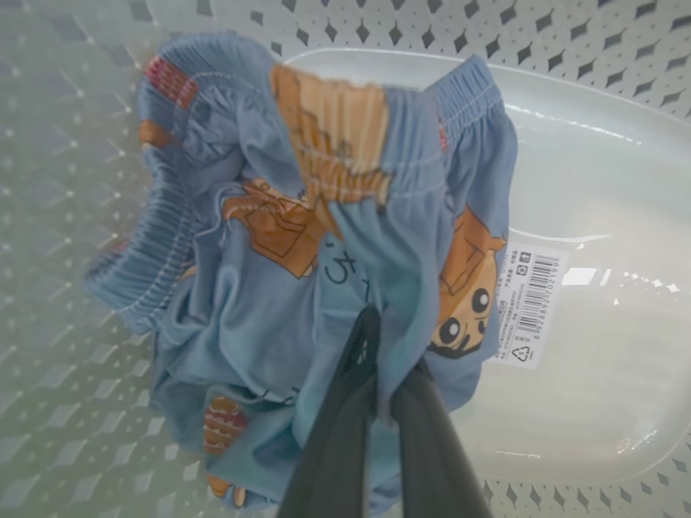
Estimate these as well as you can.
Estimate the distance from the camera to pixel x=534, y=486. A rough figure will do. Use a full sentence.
The camera is separated from pixel x=534, y=486 by 176 mm.
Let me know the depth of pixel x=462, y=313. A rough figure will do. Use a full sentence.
The photo places pixel x=462, y=313 at a depth of 116 mm.
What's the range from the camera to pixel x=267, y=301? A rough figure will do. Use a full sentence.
The distance between the camera and pixel x=267, y=301 comes out to 114 mm.
